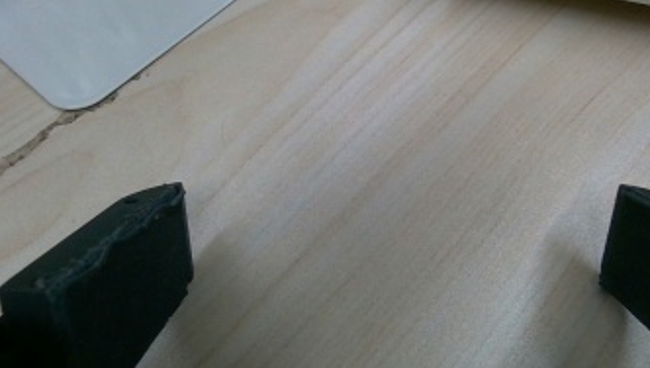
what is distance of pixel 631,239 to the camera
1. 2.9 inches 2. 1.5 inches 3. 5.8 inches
1
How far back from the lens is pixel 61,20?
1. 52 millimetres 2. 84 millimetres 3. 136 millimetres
3
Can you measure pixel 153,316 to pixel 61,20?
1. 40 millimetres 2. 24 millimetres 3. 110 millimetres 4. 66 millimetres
3
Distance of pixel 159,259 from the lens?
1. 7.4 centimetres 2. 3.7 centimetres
1
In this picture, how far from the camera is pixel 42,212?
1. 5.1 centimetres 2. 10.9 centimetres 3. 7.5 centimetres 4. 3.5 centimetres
2
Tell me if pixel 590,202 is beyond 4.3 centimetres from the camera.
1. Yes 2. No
1
